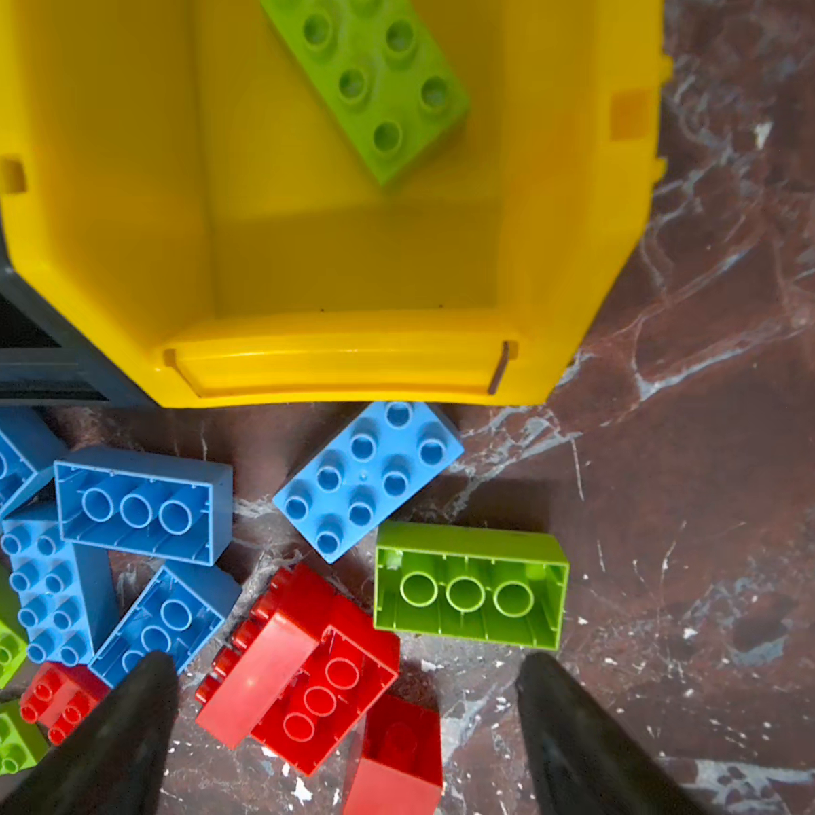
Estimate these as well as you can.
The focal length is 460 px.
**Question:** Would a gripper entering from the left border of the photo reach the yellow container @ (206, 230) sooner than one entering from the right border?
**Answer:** Yes

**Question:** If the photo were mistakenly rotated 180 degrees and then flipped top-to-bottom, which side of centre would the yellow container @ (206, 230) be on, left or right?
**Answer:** Right

